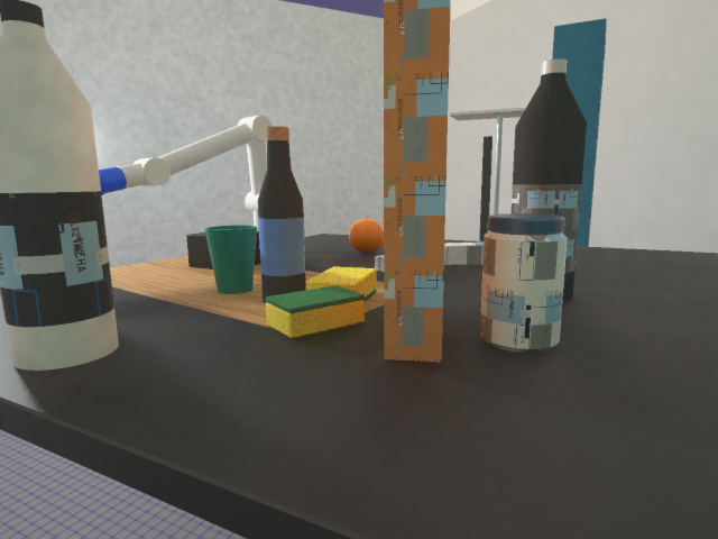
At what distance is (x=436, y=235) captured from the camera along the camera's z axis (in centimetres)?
39.1

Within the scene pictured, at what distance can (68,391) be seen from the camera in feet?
1.193

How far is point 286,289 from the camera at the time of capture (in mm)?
606

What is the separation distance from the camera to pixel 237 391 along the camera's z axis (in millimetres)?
360

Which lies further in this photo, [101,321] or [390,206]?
[101,321]

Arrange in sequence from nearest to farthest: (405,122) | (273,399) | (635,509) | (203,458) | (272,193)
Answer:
(635,509) < (203,458) < (273,399) < (405,122) < (272,193)

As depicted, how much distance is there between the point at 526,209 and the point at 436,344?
0.936 feet

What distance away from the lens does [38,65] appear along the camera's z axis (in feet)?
1.245

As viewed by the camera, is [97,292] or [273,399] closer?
[273,399]

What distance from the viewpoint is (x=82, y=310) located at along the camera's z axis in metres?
0.414

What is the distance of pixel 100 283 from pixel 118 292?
29.3 cm

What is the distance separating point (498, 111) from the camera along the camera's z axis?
997 millimetres

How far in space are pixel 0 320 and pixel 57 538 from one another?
3.352 feet

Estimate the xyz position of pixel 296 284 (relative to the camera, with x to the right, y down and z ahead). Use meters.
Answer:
(-0.083, 0.020, 0.612)

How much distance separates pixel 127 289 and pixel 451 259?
57.1 cm

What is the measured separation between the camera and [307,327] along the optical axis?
486 mm

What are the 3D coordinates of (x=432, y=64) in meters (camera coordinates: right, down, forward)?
(0.059, -0.164, 0.366)
